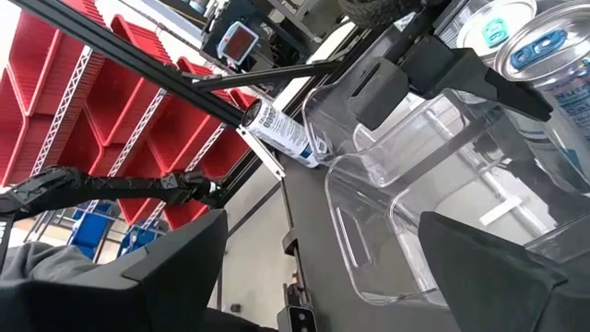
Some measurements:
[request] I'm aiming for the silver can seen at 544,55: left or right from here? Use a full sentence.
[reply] To line up with the silver can seen at 544,55, the gripper must shift right.
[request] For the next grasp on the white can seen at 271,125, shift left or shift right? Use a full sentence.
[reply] Relative to the gripper, the white can seen at 271,125 is on the left.
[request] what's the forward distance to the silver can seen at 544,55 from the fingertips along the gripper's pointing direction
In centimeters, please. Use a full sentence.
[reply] Counting only the direction the gripper points, the silver can seen at 544,55 is ahead of the jaw tips by 8.5 cm.
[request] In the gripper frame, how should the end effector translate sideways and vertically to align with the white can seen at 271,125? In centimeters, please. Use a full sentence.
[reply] It's 5.0 cm left and 5.0 cm down in the gripper's frame.
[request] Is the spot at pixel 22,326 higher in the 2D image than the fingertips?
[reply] No.
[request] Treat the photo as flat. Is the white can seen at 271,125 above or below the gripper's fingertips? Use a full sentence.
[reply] The white can seen at 271,125 appears above the gripper's fingertips in the photo.
